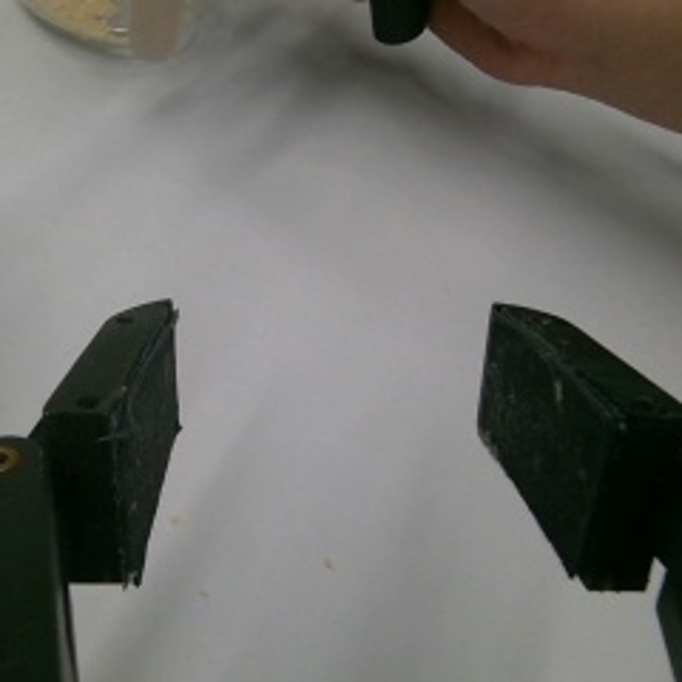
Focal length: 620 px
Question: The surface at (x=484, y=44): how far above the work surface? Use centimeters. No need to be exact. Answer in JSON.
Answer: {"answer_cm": 4}

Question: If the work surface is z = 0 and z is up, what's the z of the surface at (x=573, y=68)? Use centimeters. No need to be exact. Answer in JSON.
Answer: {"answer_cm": 5}

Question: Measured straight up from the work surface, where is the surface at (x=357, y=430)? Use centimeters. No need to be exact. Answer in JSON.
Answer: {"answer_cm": 0}

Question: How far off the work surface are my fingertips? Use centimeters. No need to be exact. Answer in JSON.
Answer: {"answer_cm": 8}

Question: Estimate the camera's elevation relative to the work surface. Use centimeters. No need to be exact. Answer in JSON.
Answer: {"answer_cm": 18}

